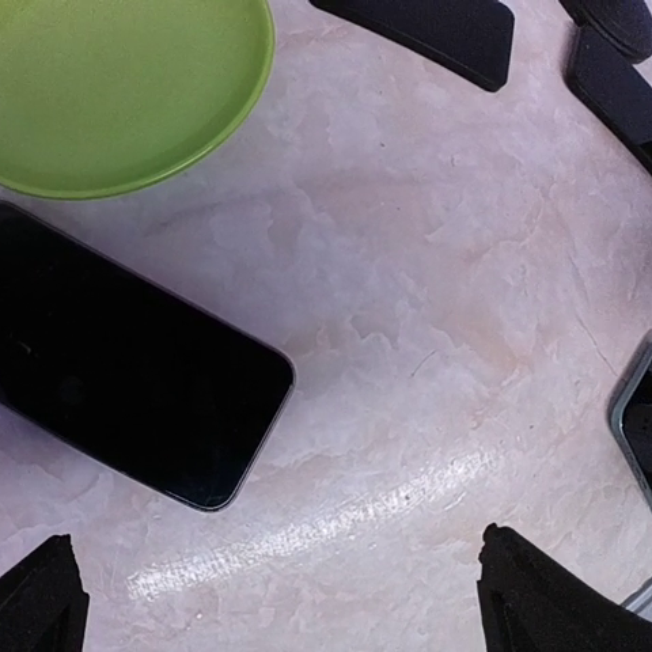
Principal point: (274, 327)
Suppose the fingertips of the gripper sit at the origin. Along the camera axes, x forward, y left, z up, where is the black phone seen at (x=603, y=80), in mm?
(136, -212, 210)

